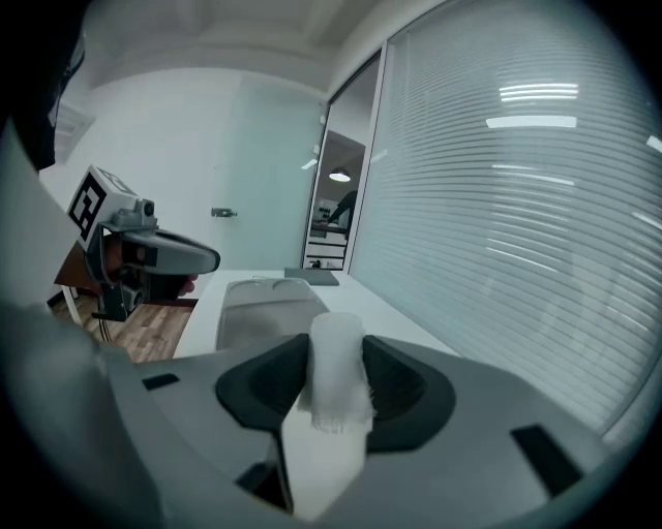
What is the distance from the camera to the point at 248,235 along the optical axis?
1331mm

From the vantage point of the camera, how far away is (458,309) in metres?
0.344

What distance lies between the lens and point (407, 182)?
0.501 m

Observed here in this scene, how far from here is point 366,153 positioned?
2.236 feet

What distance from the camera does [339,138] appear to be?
5.292ft

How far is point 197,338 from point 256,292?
6.50 inches

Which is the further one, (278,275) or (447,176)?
(278,275)

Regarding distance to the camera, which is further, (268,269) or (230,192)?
(268,269)

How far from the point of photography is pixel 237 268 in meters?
1.370

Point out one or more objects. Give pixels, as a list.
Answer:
- white roll (336, 371)

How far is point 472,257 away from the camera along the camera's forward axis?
1.051 ft

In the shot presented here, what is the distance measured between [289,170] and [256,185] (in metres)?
0.332

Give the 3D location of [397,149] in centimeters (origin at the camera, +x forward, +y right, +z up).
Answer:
(52.4, 25.3, 45.2)

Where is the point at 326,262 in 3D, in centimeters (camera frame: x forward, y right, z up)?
(218.7, -11.7, -1.8)

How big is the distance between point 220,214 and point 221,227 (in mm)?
136

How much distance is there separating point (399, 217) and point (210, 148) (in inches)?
61.79

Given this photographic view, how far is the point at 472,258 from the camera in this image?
1.051ft

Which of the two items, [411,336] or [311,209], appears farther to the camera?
[311,209]
